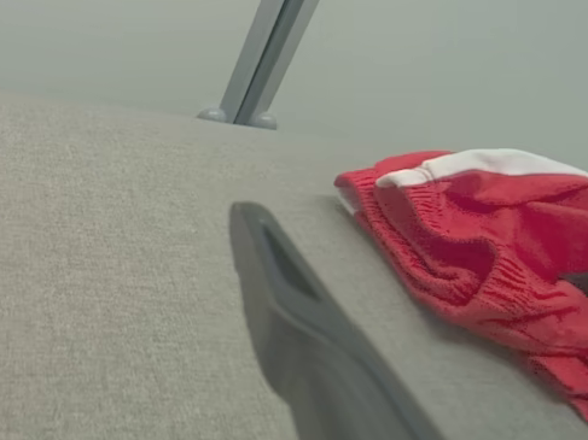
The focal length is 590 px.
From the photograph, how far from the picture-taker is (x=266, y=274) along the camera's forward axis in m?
0.089

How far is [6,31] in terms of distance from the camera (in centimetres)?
54.6

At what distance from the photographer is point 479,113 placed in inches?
35.05

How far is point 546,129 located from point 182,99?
53.8cm

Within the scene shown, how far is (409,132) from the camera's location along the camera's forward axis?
0.873 meters

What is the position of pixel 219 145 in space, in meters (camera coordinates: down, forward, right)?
(-0.046, 0.365, -0.045)

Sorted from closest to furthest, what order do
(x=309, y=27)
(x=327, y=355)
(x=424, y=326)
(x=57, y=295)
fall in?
(x=327, y=355), (x=57, y=295), (x=424, y=326), (x=309, y=27)

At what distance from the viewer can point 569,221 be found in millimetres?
341

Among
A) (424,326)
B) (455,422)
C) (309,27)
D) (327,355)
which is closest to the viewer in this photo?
(327,355)

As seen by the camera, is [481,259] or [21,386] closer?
[21,386]

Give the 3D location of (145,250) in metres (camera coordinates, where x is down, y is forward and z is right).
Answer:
(0.013, 0.247, -0.062)

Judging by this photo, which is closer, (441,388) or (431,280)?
(441,388)

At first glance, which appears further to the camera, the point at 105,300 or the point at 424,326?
the point at 424,326

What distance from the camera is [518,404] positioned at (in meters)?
0.270

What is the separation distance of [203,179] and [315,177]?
3.26 inches

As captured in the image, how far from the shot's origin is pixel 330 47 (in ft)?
2.447

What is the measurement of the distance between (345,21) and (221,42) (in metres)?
0.158

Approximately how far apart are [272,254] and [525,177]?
288mm

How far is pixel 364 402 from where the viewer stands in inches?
2.93

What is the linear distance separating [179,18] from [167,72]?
64 mm

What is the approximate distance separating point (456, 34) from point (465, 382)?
0.618m

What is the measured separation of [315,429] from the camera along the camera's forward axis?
0.256 feet

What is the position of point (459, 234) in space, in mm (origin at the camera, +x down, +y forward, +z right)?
(6, 308, 73)
